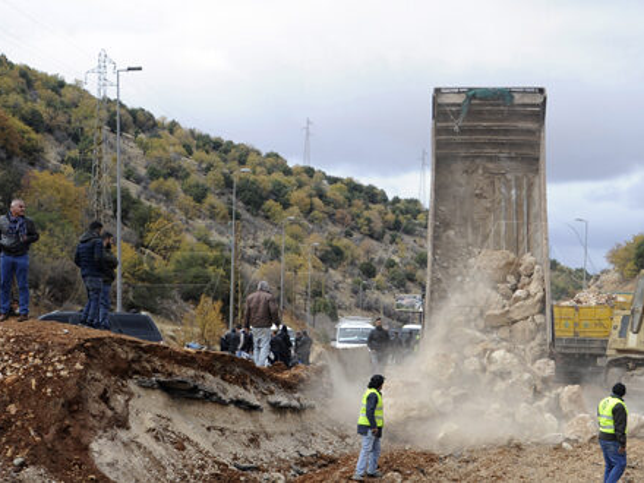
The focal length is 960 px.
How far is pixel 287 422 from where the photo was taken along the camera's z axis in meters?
13.4

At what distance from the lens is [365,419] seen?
11.0m

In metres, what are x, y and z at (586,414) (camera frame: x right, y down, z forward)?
(4.03, 2.65, 14.54)

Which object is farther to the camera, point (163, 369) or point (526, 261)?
point (526, 261)

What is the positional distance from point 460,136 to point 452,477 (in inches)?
429

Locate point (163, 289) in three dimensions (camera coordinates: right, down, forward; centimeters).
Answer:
(-762, 229, 4683)

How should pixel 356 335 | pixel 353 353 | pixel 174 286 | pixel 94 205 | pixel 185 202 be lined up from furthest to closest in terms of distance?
pixel 185 202, pixel 174 286, pixel 94 205, pixel 356 335, pixel 353 353

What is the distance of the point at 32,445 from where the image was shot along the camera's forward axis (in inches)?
350

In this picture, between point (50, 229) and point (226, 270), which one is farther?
point (226, 270)

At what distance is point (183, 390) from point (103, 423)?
1638 millimetres

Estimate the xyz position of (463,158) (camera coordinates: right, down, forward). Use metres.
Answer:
(3.11, -1.82, 21.09)

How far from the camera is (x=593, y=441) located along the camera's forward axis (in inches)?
544

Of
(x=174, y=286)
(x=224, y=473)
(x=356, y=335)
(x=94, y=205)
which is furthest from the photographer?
(x=174, y=286)

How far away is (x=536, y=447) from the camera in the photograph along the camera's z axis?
13.9m

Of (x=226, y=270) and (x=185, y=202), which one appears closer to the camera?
(x=226, y=270)

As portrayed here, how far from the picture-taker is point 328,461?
1301 centimetres

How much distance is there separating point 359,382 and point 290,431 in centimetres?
440

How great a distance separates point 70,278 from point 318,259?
37.8m

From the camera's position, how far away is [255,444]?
12.1 m

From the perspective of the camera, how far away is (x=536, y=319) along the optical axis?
63.6 ft

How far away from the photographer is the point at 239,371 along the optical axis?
13051 millimetres

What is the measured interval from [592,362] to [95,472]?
13849 millimetres

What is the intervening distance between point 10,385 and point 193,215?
59691 millimetres
